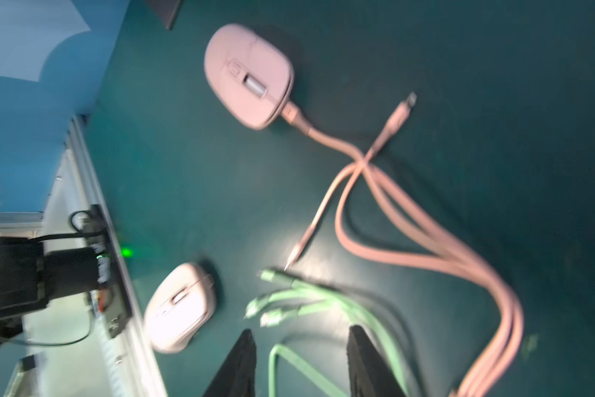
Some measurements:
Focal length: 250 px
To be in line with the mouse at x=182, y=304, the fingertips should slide 11.2 cm to the left.
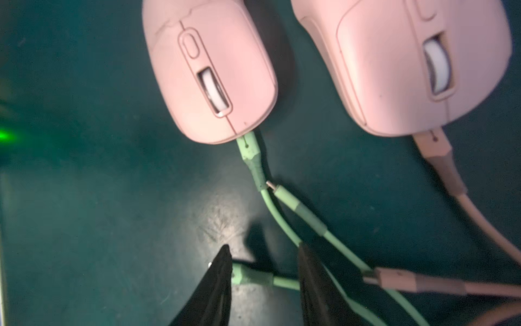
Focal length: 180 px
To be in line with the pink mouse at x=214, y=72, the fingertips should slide 2.2 cm to the left.
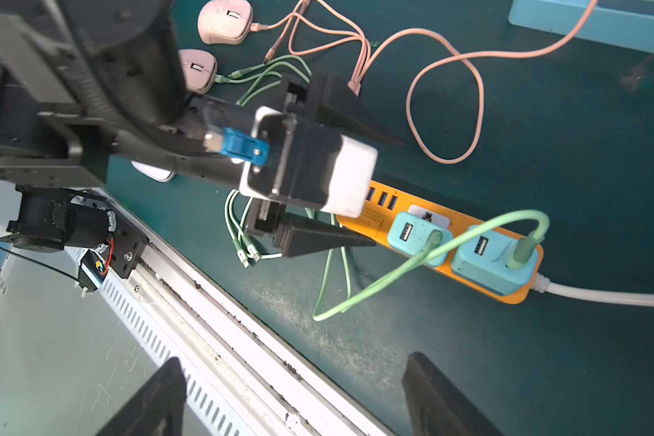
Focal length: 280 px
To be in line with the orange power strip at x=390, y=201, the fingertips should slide 9.0 cm to the right.
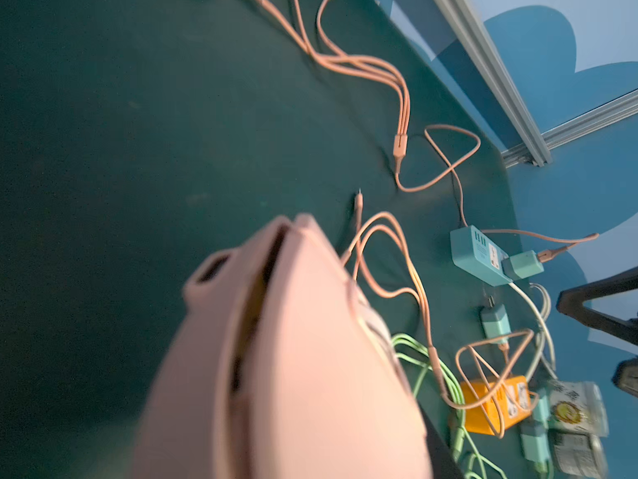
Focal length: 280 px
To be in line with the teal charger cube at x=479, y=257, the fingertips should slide 18.0 cm to the right.
